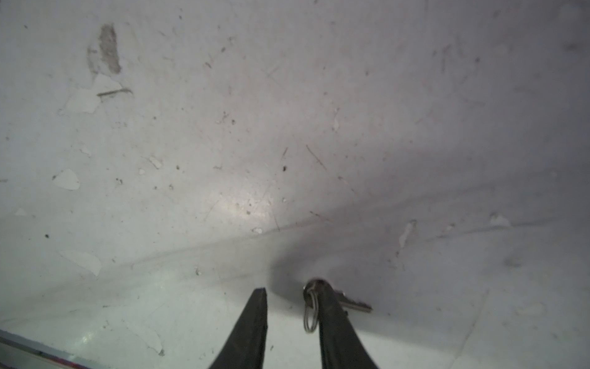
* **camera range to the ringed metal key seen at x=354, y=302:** 100 millimetres.
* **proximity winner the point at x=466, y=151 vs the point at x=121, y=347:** The point at x=466, y=151.
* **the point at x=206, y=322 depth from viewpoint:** 119 millimetres.
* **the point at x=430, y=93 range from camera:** 74 millimetres.
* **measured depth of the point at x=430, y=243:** 88 millimetres.
